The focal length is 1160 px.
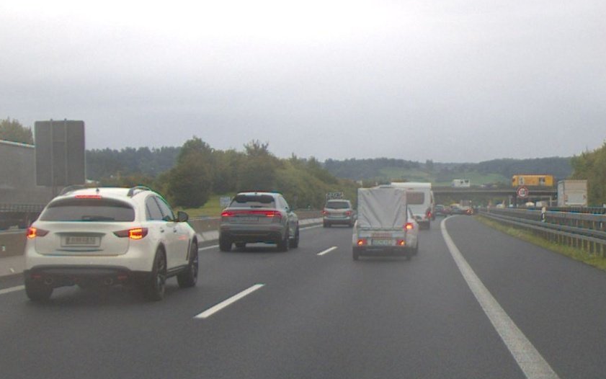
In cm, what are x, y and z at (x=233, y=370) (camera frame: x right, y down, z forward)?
(-62, 156, 1065)

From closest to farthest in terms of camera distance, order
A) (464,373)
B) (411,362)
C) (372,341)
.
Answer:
(464,373)
(411,362)
(372,341)

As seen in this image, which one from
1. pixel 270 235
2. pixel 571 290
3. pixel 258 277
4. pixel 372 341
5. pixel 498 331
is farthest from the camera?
pixel 270 235

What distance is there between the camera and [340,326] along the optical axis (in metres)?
14.4

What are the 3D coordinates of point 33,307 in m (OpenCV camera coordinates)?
(-3.70, 1.56, 16.71)

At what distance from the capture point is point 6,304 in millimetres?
17263

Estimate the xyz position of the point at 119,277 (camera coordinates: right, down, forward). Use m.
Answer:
(-2.53, 1.16, 16.59)

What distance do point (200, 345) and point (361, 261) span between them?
55.6 feet

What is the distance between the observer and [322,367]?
10.8 m

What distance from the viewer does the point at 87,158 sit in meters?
30.9

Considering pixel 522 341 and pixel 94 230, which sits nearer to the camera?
pixel 522 341

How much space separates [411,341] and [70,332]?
3.94 metres

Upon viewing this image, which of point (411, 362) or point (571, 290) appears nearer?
point (411, 362)

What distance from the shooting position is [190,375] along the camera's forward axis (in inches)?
411

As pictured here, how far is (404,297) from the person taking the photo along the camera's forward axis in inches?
714

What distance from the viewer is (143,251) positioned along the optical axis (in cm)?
1690

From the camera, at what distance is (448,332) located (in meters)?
13.4

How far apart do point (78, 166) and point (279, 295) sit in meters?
13.5

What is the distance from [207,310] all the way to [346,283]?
5.61 meters

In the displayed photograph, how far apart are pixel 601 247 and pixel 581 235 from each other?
107 cm

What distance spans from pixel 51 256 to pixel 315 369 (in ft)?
22.9

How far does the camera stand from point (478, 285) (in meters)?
21.1
